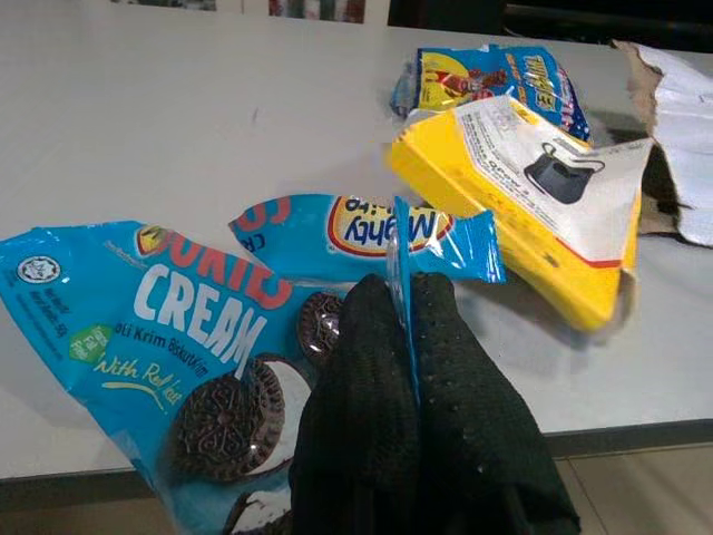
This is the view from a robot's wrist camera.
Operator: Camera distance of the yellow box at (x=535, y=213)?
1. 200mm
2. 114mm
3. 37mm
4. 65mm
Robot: 1.
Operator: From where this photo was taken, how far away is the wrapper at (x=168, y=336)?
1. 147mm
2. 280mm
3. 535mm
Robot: 1.
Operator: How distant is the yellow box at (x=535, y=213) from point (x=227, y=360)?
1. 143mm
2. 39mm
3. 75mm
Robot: 1.
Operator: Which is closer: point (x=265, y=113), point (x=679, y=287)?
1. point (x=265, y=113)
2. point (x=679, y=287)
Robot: 2.
